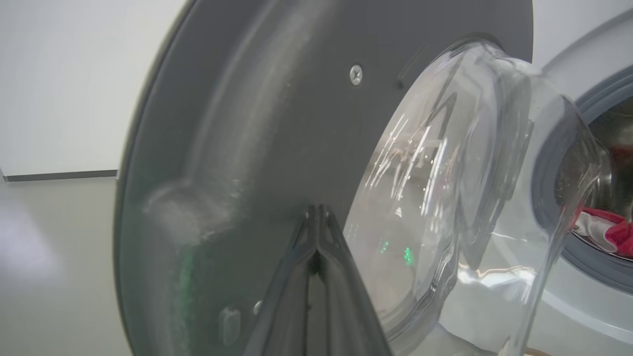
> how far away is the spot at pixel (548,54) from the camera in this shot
28.8 cm.
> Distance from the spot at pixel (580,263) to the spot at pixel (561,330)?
Looks like 12.9 cm.
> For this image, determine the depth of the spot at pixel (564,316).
The camera is 37.0 cm from the spot at pixel (564,316).
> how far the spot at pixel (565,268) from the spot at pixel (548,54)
~33.3 cm
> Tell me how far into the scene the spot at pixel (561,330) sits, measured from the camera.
37.6 cm or so.
